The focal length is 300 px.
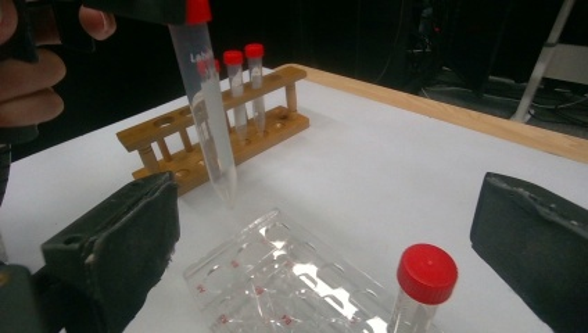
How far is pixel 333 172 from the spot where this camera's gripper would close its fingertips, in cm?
25.4

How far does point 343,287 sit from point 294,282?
0.028 meters

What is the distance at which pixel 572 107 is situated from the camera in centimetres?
159.2

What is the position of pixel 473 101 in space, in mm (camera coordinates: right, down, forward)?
(1054, -376, 1755)

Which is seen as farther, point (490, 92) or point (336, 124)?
point (490, 92)

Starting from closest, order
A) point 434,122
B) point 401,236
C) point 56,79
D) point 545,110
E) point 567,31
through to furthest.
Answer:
point 56,79
point 401,236
point 434,122
point 567,31
point 545,110

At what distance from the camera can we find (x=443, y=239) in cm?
27.6

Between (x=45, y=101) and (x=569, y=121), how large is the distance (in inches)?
79.60

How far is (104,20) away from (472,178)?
360 millimetres

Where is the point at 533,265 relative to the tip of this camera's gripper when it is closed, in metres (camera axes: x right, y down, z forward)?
(0.044, 0.015, -0.047)

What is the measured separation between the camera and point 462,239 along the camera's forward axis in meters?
0.274

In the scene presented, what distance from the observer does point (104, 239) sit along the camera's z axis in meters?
0.062

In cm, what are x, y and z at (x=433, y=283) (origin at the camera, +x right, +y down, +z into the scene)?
(5.1, 4.3, 10.9)

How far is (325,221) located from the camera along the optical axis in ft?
0.996

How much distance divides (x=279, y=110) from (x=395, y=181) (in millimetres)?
215

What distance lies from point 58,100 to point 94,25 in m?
0.055

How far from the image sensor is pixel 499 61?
1.867m

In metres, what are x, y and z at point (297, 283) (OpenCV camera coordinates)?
(0.002, 0.069, 0.177)

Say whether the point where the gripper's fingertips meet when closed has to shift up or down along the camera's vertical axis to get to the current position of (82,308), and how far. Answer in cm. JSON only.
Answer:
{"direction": "down", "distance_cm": 2.3}

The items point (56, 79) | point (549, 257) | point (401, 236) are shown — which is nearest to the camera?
point (549, 257)

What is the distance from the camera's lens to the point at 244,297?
0.172 metres

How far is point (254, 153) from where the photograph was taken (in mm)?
401

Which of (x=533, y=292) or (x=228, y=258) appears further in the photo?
(x=228, y=258)

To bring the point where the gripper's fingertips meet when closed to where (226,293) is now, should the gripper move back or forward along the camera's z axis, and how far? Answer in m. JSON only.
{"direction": "forward", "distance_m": 0.062}

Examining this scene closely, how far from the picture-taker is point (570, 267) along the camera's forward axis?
5.9 cm

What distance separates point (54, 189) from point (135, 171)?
9.7 cm
